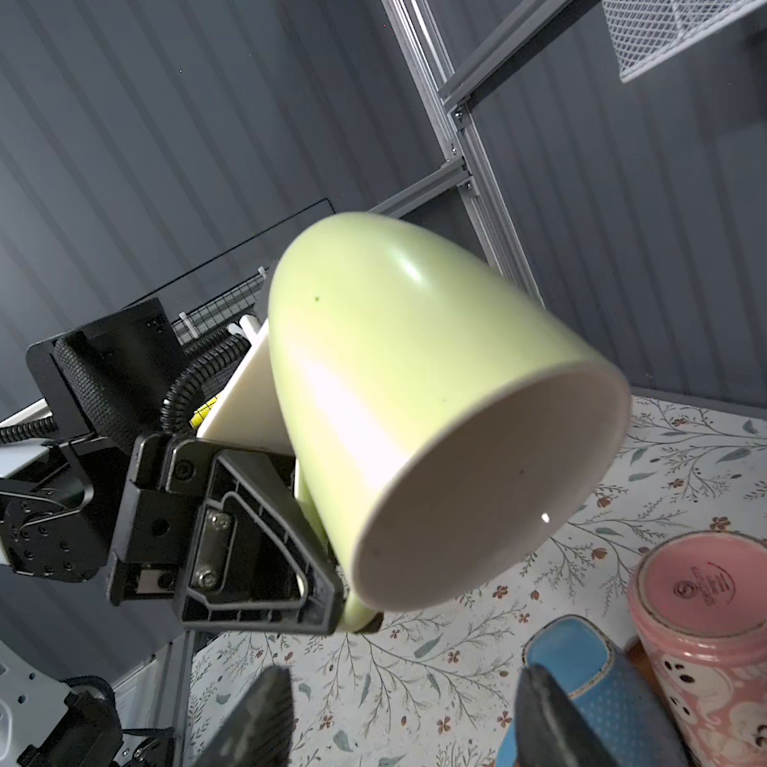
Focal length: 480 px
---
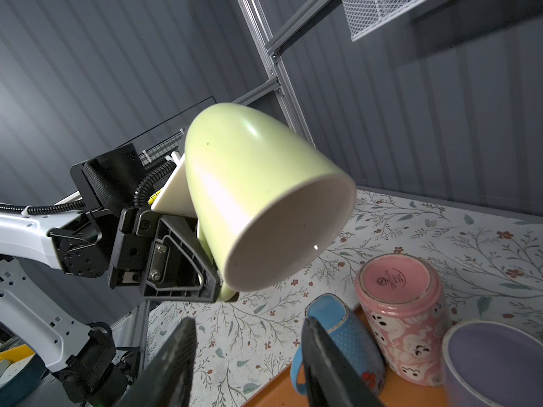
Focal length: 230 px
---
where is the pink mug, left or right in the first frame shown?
Right.

